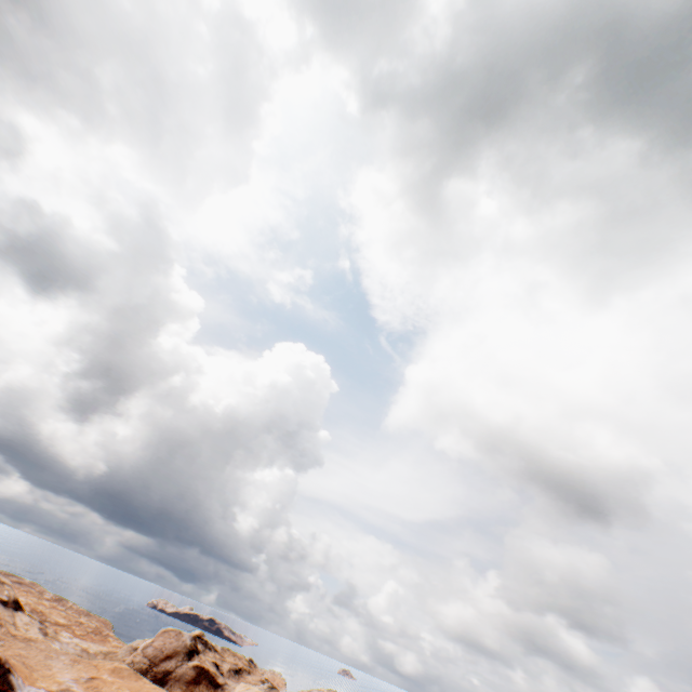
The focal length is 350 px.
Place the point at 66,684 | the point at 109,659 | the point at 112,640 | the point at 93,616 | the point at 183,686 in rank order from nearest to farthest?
the point at 66,684 < the point at 183,686 < the point at 109,659 < the point at 112,640 < the point at 93,616

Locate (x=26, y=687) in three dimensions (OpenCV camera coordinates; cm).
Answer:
(-1750, 1869, 1895)

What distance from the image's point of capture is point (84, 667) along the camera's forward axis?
25.1m

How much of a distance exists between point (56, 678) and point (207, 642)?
29.4 meters

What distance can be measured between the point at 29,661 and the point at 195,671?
771 inches

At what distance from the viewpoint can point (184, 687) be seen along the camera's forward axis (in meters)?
35.5

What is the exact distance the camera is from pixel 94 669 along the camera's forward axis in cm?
2508

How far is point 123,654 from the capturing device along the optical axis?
39281 mm

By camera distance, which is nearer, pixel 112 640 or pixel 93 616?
pixel 112 640

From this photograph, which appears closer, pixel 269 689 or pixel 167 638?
pixel 269 689

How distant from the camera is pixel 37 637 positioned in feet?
89.3

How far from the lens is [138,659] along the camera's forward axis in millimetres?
38219

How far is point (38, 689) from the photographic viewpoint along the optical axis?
755 inches

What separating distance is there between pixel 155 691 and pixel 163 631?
1917cm

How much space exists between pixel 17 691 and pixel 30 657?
7783 mm

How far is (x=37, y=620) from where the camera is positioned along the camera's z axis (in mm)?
30078

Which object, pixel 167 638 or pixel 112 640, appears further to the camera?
pixel 112 640

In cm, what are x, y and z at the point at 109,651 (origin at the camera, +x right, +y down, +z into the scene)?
(-2680, 3465, 3925)

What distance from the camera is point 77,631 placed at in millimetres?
42719

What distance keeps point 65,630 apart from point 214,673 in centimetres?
2002

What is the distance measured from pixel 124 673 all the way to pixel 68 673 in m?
4.68

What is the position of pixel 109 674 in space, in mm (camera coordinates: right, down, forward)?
(-17316, 24052, 25359)

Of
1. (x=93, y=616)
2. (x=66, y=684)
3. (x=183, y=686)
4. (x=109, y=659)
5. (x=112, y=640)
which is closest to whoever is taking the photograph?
(x=66, y=684)
